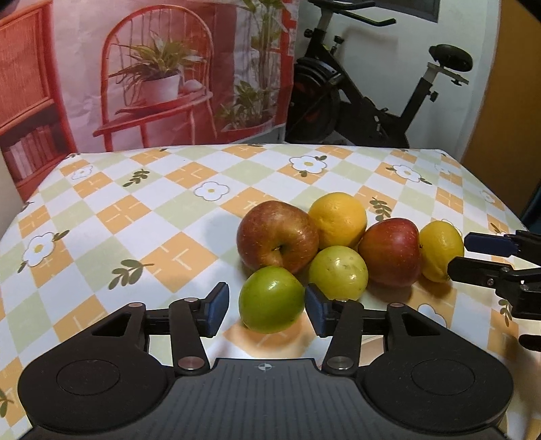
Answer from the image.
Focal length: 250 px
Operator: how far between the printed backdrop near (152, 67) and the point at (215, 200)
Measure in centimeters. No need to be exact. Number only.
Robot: 61
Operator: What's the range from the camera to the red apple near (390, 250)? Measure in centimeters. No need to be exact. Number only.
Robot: 18
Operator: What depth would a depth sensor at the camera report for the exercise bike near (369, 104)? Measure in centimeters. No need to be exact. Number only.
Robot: 95
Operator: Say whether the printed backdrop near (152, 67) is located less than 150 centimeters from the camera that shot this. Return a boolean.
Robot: true
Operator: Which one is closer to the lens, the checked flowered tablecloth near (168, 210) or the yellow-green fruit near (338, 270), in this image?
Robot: yellow-green fruit
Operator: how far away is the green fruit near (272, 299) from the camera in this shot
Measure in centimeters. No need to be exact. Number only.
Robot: 15
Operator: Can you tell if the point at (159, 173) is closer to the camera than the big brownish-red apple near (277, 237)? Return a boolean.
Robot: false
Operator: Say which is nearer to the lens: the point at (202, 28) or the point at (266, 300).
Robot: point at (266, 300)
